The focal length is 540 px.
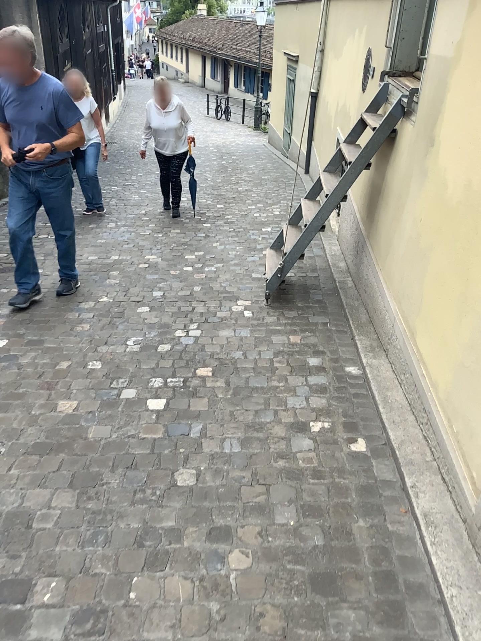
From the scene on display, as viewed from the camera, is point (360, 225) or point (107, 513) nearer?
point (107, 513)

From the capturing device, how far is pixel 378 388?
2.67m

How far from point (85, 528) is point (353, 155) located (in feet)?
8.57

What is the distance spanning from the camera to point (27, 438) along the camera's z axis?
2291 mm

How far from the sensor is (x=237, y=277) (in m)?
4.28

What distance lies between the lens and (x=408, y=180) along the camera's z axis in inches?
110

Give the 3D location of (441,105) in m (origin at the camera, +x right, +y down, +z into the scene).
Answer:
(0.88, -0.91, 2.35)

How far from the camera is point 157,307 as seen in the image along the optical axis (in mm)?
3678

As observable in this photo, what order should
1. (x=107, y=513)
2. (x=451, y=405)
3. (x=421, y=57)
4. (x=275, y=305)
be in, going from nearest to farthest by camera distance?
(x=107, y=513) → (x=451, y=405) → (x=421, y=57) → (x=275, y=305)

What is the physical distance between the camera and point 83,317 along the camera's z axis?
351cm

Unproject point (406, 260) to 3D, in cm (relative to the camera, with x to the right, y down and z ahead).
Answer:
(85, -27, 274)

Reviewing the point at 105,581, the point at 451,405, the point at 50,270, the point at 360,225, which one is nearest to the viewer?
the point at 105,581

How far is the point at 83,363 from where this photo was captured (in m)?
2.93

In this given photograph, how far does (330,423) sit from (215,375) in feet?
2.27

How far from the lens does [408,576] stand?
165 cm

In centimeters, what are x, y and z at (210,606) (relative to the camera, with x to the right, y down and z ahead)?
(-8, 85, 155)

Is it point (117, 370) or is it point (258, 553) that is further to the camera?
point (117, 370)

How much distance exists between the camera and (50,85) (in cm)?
323

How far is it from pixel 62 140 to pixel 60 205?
0.44 meters

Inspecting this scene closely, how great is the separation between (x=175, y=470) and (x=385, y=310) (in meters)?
1.56

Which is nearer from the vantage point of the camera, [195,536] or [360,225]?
[195,536]

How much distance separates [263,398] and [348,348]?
0.76 m

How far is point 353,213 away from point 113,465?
2.83 metres
